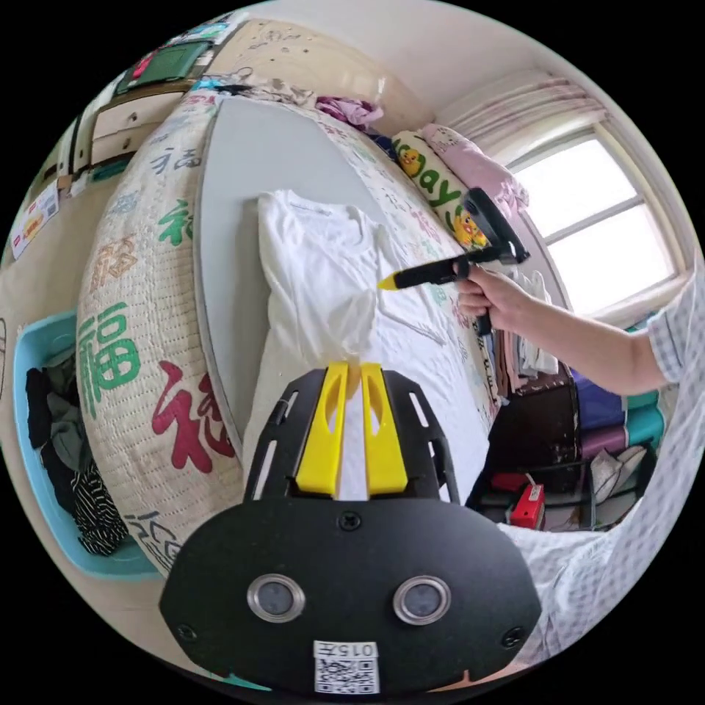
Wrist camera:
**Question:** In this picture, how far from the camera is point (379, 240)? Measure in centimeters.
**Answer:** roughly 40.8 centimeters

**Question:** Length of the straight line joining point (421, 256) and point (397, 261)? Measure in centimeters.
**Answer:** roughly 21.3 centimeters

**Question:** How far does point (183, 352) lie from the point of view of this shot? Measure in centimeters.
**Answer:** roughly 16.0 centimeters

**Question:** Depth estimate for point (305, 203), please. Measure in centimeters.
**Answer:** roughly 30.6 centimeters

